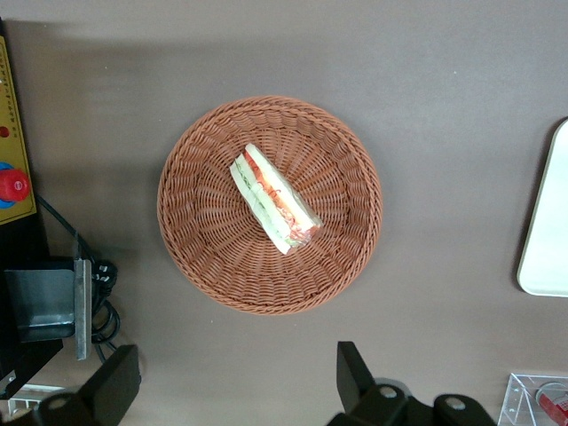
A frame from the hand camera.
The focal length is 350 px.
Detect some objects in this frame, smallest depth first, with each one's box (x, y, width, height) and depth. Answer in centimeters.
wrapped sandwich: [230, 144, 93, 111], 38.3 cm
brown wicker basket: [158, 97, 224, 217], 49.0 cm
white plastic tray: [517, 120, 51, 177], 51.3 cm

